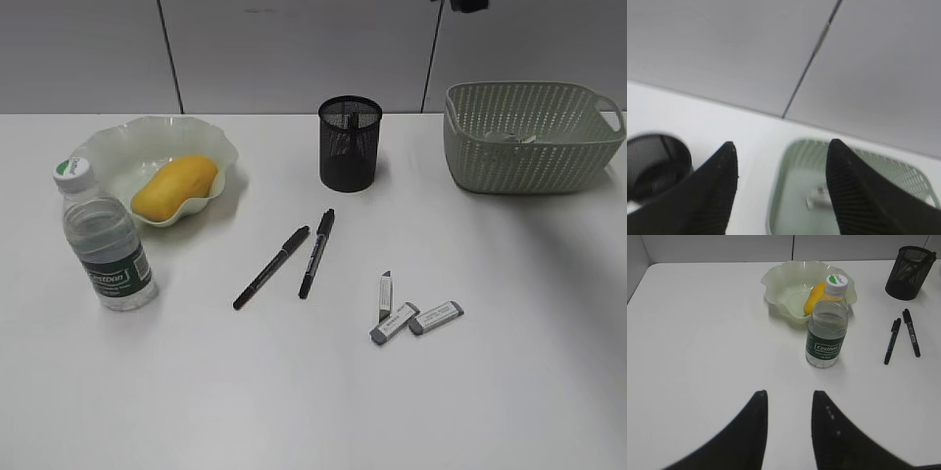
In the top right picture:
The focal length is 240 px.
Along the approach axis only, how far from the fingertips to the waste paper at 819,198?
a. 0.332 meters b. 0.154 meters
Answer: b. 0.154 meters
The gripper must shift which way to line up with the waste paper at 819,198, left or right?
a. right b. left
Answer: a. right
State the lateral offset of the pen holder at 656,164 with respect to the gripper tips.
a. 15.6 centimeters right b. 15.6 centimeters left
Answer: b. 15.6 centimeters left
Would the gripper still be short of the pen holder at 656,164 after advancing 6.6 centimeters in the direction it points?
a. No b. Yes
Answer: b. Yes
